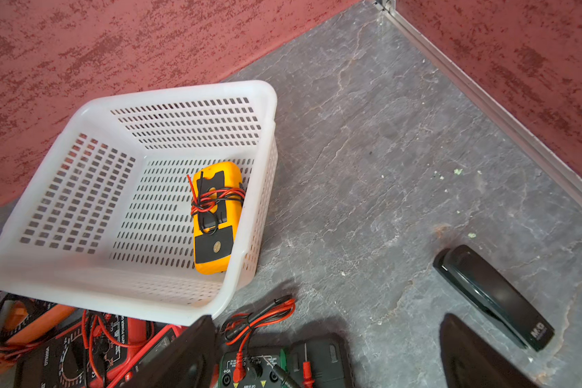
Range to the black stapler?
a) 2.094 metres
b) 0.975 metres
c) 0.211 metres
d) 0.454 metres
c) 0.211 metres
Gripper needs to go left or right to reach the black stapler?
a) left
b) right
b) right
